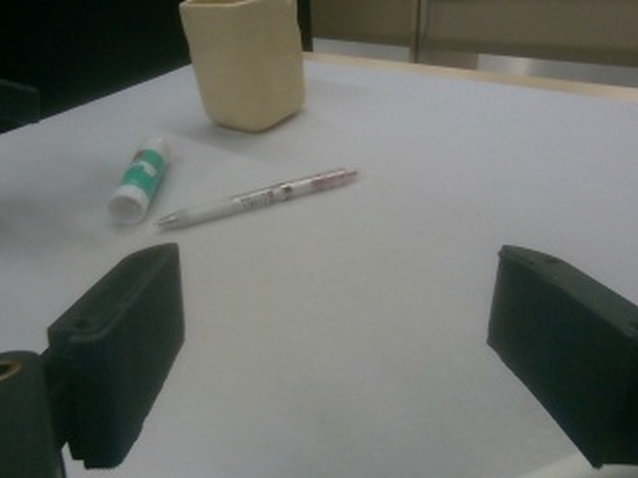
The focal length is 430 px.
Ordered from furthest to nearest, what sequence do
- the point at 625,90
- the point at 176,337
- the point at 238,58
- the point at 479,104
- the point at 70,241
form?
the point at 625,90, the point at 479,104, the point at 238,58, the point at 70,241, the point at 176,337

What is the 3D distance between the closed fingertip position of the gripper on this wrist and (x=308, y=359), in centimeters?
9.9

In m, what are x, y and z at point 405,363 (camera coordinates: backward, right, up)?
(-0.193, 0.038, -0.055)

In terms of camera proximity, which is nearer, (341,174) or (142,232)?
(142,232)

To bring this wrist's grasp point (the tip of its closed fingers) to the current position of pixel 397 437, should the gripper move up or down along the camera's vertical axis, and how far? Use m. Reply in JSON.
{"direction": "down", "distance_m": 0.069}

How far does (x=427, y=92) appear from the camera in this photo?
1.474 ft

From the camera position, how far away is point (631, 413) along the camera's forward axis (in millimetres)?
72

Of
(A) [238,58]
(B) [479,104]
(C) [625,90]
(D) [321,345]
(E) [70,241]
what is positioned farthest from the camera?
(C) [625,90]

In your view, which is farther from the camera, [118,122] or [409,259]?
[118,122]

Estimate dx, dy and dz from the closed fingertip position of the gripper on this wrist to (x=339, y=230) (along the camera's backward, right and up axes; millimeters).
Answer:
(-162, 10, 12)

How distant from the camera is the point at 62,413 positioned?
60 mm

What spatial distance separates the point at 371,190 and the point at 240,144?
0.14 m

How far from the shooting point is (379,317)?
0.706ft

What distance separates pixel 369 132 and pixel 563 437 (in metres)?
0.28

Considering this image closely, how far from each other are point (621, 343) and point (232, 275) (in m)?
0.20

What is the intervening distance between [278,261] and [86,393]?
0.19 m

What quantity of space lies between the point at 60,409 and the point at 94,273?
22.3 centimetres

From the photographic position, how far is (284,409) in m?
0.18

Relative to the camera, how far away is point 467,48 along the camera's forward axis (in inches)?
65.31

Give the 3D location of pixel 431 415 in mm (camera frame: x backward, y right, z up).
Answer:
(-173, 44, -70)

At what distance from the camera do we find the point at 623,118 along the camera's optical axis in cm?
36.6

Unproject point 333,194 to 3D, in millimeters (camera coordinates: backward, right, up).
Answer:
(-310, 10, 32)

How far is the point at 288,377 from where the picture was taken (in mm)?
191

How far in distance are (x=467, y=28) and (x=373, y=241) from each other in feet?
5.39

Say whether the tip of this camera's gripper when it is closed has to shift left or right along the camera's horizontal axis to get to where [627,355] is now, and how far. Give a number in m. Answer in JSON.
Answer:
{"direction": "right", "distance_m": 0.045}

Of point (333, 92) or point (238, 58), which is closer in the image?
point (238, 58)

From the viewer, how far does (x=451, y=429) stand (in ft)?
0.55
